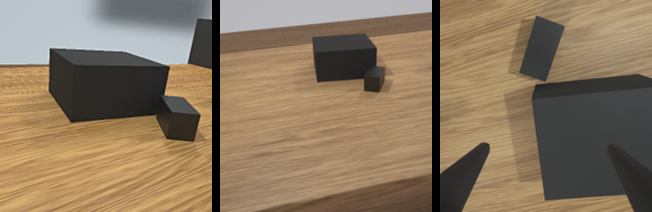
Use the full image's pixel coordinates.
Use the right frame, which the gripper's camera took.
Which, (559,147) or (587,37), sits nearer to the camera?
(559,147)

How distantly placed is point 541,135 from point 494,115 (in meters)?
0.14

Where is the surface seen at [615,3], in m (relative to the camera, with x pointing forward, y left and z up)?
(0.310, -0.114, 0.167)

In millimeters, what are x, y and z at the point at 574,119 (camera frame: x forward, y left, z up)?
(267, -40, -19)

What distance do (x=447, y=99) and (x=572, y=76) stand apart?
0.24 metres

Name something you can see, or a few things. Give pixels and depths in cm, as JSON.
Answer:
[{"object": "box", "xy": [596, 124], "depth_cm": 26.9}, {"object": "block", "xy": [541, 48], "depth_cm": 28.7}]

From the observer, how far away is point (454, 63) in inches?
13.43

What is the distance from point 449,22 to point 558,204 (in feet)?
1.43

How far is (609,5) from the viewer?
0.31 meters

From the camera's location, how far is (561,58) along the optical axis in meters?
0.34

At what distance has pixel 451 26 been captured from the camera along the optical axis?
1.056 ft

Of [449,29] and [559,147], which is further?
[449,29]

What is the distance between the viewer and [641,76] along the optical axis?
1.048ft

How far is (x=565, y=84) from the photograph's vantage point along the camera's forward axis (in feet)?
1.05

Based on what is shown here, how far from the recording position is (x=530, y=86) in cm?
35.3

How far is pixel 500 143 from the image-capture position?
0.39 meters

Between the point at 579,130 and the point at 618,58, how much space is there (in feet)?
0.52
